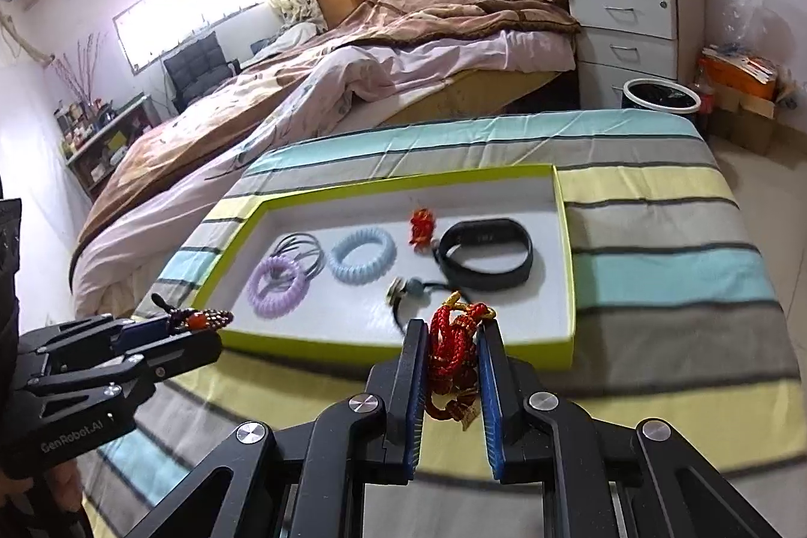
What's the black smooth wristband at (x=496, y=230)'s width? Give it in cm.

7

what is distance of the black smooth wristband at (x=496, y=230) to the camera
Give it in cm.

25

Of the white nightstand at (x=639, y=29) and the tray at (x=339, y=322), which sits deeper in the scene?

white nightstand

